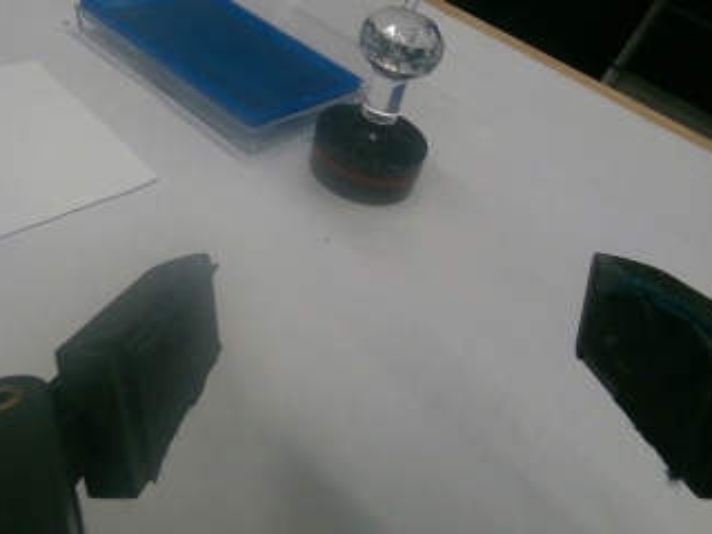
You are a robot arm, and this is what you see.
Prompt: From this vantage point, how far off is point <506, 468>?
Response: 14.8 centimeters

Prompt: From this vantage point, how far off is point <136, 45>?
Response: 24.1 centimeters

Prompt: From this vantage point, how far off is point <354, 105>?
Response: 22.5 centimeters

